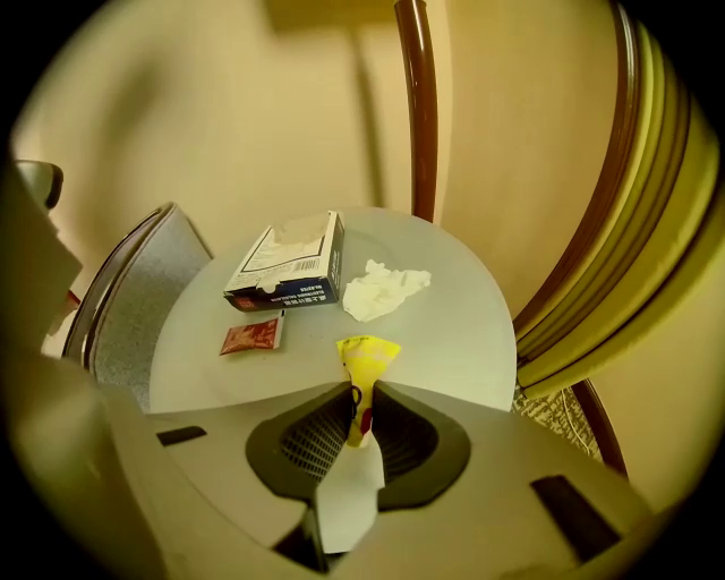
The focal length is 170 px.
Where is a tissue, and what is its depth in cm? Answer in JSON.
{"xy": [386, 290], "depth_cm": 16.5}
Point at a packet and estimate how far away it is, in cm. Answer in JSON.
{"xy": [252, 337], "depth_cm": 15.2}
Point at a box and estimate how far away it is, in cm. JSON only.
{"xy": [289, 272], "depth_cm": 15.9}
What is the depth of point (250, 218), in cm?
55.8
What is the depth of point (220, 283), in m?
0.228
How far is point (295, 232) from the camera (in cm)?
27.8
